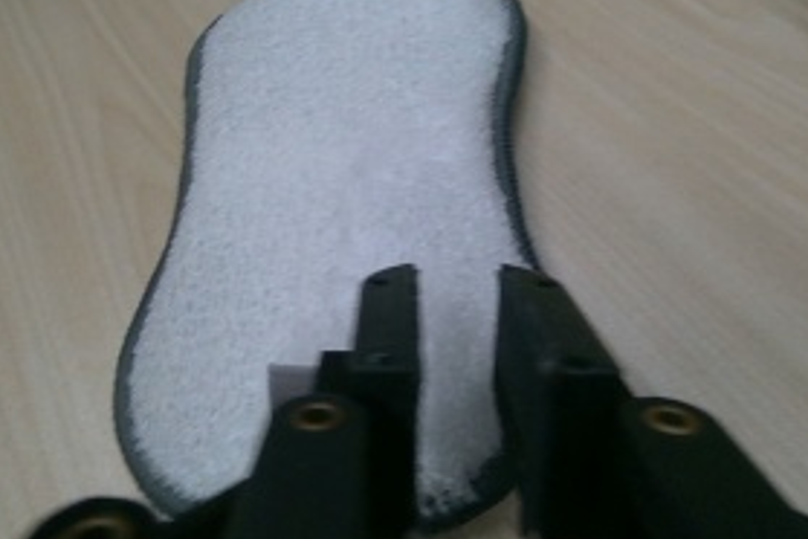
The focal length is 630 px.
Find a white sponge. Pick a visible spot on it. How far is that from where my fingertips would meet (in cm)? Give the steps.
Where the fingertips would meet: at (442, 305), depth ≈ 11.2 cm
White sponge: at (348, 166), depth ≈ 15.9 cm
Forward = object depth − fingertip depth = 15.9 − 11.2 = 4.7 cm
Right of the fingertips ≈ -2.0 cm
Down from the fingertips ≈ -3.2 cm
Distance = √(forward² + right² + down²) = √(4.7² + (-2.0)² + (-3.2)²) = 6.0 cm
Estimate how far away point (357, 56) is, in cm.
17.6
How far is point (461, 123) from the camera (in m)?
0.161
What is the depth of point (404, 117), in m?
0.164
